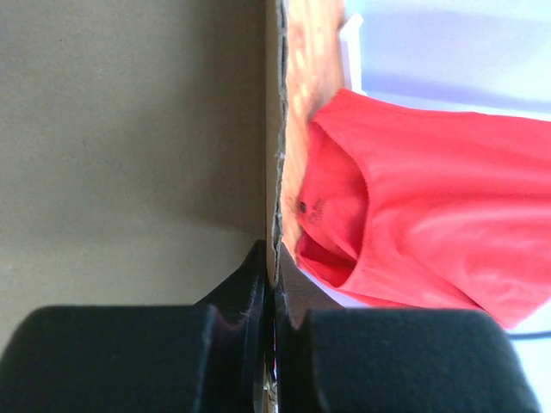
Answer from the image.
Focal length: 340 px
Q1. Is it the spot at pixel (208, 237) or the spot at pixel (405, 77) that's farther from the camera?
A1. The spot at pixel (405, 77).

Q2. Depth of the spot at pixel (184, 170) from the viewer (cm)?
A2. 16.2 cm.

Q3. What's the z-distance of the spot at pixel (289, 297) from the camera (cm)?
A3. 8.6 cm.

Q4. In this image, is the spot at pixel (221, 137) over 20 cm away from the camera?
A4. Nope.

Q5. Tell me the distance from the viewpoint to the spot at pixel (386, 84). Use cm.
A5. 63.8 cm.

